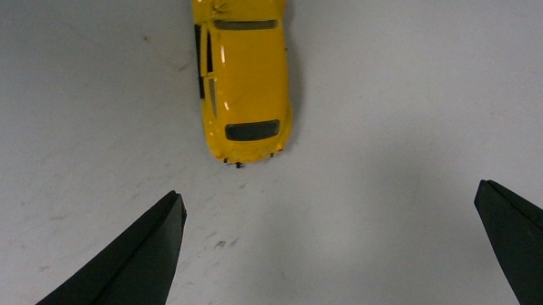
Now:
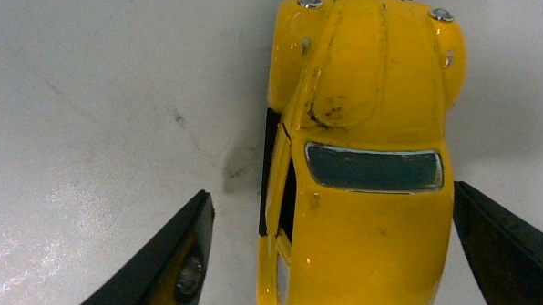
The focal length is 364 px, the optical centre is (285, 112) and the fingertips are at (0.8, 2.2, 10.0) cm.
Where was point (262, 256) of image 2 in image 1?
[203, 98]
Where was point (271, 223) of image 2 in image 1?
[204, 72]
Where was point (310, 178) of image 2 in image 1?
[216, 29]
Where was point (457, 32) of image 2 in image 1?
out of view
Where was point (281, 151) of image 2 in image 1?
[203, 36]
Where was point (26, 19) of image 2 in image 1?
out of view
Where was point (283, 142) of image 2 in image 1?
[203, 30]
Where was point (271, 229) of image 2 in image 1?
[204, 75]
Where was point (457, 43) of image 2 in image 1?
out of view
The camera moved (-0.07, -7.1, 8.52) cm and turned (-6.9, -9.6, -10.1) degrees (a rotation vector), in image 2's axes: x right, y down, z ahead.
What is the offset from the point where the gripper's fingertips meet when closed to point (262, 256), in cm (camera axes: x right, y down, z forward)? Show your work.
Same point in image 1: (203, 98)
Lens distortion: small
Corrected for the turn = (203, 98) rotated by (6.9, 9.6, 10.1) degrees = (272, 46)
Parallax in y = 46 - 256 = -210 px
Pixels from centre = 46 - 112 = -66 px
Depth = (focal length × move down - pixels from centre × move ahead) / parallax = (364 × (-7.1) - (-66) × 8.52) / (-210) = (-2584.4 - (-562.32)) / (-210) = -2022.08 / (-210) = 9.6 cm
Right of the camera = (x - centre x) × depth / focal length = (262 - 285) × 9.6 / 364 = -0.6 cm
Down from the camera = (y - centre y) × depth / focal length = (256 - 112) × 9.6 / 364 = 3.8 cm
Offset = (right, down, depth) - fingertips = (-0.6, 3.8, 9.6) - (0.8, 2.2, 10.0) = (-1.4, 1.6, -0.4) cm
Between the fingers? maybe
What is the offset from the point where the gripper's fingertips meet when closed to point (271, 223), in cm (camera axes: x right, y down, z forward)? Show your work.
Same point in image 1: (204, 72)
Lens distortion: small
Corrected for the turn = (204, 72) rotated by (6.9, 9.6, 10.1) degrees = (277, 20)
Parallax in y = 20 - 223 = -203 px
Pixels from centre = 20 - 112 = -92 px
Depth = (focal length × move down - pixels from centre × move ahead) / parallax = (364 × (-7.1) - (-92) × 8.52) / (-203) = (-2584.4 - (-783.84)) / (-203) = -1800.56 / (-203) = 8.9 cm
Right of the camera = (x - centre x) × depth / focal length = (271 - 285) × 8.9 / 364 = -0.3 cm
Down from the camera = (y - centre y) × depth / focal length = (223 - 112) × 8.9 / 364 = 2.7 cm
Offset = (right, down, depth) - fingertips = (-0.3, 2.7, 8.9) - (0.8, 2.2, 10.0) = (-1.1, 0.5, -1.1) cm
Between the fingers? yes
